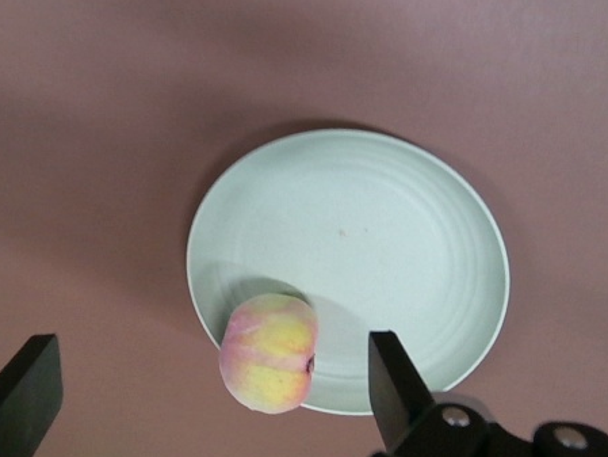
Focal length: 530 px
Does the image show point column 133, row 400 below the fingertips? Yes.
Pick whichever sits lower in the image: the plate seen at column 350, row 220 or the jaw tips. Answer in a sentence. In the image, the jaw tips appear lower than the plate seen at column 350, row 220.
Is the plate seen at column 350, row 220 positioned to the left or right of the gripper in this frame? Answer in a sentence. Relative to the end effector, the plate falls on the right.
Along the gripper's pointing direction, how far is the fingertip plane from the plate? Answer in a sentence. Looking down the gripper's axis, the fingertips are behind the plate by 208 mm.
